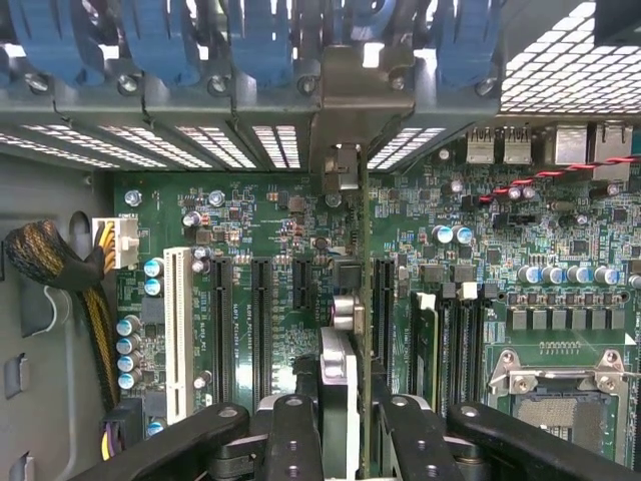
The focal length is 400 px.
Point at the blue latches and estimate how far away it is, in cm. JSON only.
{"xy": [254, 40], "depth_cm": 7.7}
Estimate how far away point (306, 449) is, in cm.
8.4
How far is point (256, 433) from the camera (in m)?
0.099
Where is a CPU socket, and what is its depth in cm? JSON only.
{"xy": [556, 402], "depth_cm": 20.7}
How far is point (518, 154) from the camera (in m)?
0.186
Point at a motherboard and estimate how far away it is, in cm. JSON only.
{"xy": [261, 214], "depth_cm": 20.0}
